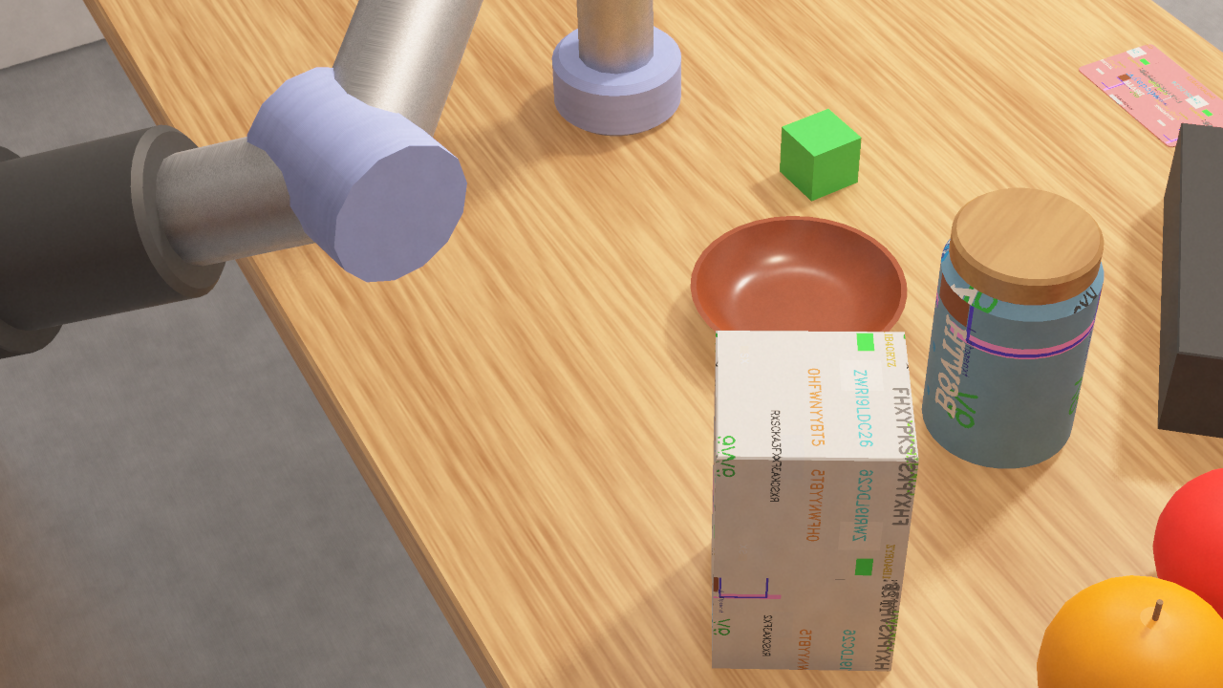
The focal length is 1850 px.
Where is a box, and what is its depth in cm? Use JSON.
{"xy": [810, 498], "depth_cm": 70.7}
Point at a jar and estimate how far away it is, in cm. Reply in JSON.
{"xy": [1012, 327], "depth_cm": 79.4}
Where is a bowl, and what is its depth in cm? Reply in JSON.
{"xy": [798, 278], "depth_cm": 95.6}
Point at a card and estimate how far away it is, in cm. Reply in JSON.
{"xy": [1155, 92], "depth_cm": 106.9}
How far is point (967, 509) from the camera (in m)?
0.845
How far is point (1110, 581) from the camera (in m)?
0.734
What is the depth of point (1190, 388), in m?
0.855
